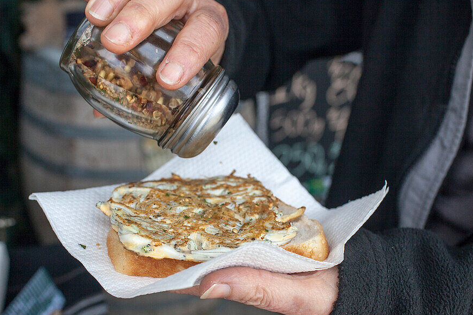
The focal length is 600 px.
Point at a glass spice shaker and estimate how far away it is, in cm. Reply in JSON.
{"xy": [144, 94], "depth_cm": 33.1}
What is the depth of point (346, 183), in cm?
47.1
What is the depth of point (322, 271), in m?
0.326
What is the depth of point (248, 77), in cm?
47.9
